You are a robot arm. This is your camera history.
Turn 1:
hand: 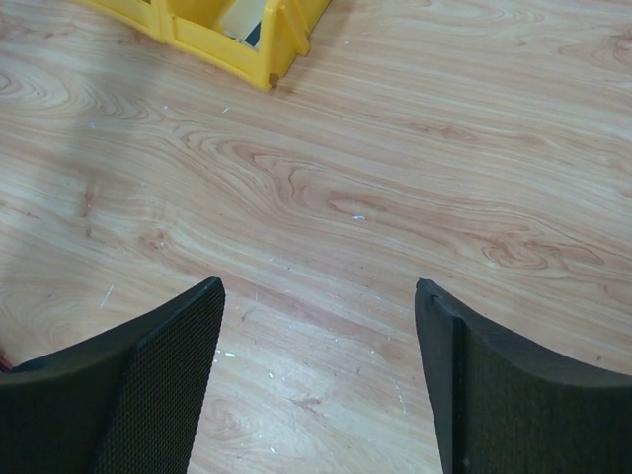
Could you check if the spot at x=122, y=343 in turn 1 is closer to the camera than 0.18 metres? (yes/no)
yes
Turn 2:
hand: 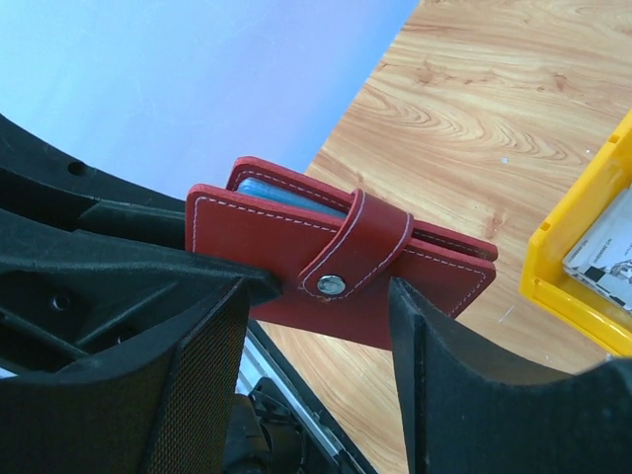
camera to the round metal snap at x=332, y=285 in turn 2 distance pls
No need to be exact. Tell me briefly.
0.15 metres.
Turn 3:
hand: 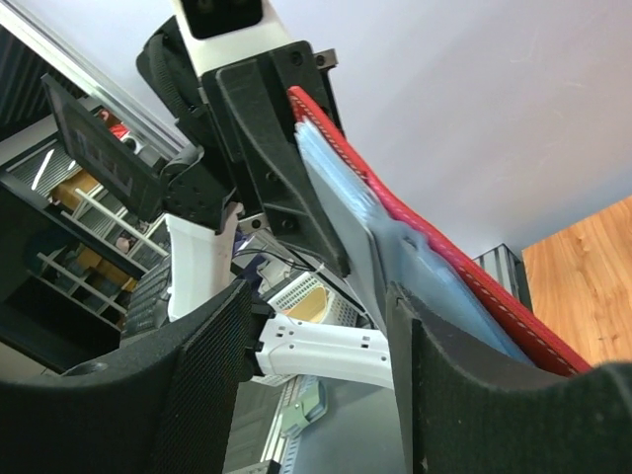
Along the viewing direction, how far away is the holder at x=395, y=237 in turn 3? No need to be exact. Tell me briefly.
Approximately 0.14 metres.
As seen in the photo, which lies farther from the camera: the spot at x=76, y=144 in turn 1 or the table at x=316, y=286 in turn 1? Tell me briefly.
The spot at x=76, y=144 in turn 1, it's more distant.
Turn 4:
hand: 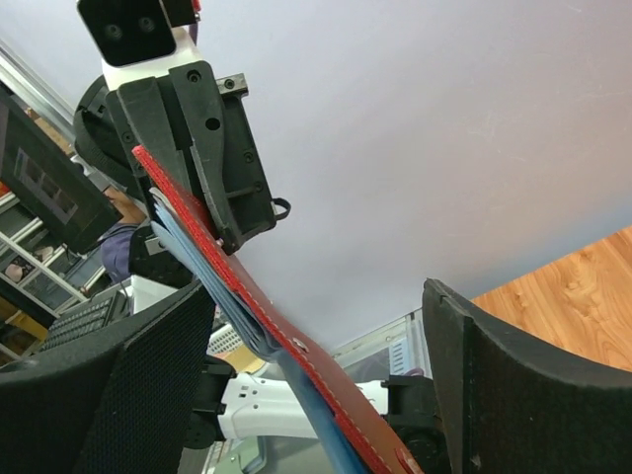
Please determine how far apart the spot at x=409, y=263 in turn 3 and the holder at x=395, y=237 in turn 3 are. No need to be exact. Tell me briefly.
The distance is about 0.01 metres.
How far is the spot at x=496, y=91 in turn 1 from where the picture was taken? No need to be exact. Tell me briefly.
The depth is 0.33 metres.
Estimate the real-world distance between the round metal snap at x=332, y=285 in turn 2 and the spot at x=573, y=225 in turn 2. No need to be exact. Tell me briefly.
It's about 0.30 metres.
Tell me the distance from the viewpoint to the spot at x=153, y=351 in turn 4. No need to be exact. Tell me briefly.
Estimated at 0.10 metres.
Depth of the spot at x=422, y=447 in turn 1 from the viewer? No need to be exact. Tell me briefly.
Roughly 0.30 metres from the viewpoint.
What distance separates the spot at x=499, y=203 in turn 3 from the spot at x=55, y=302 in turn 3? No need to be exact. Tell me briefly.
Somewhere around 4.31 metres.
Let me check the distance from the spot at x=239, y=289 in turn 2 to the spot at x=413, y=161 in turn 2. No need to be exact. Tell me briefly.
Somewhere around 0.45 metres.
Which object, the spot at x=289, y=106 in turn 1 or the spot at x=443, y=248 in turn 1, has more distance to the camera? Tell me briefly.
The spot at x=289, y=106 in turn 1 lies farther out.
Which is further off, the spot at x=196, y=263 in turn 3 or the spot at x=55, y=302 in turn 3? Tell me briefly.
Probably the spot at x=55, y=302 in turn 3.
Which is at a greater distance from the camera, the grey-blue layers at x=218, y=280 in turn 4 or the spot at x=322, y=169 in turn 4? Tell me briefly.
Probably the spot at x=322, y=169 in turn 4.
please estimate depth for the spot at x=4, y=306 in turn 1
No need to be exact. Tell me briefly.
Depth: 0.41 metres.
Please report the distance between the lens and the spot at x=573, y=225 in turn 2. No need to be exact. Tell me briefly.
The depth is 0.35 metres.
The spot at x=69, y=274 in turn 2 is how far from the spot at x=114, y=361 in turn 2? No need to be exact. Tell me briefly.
My estimate is 0.07 metres.
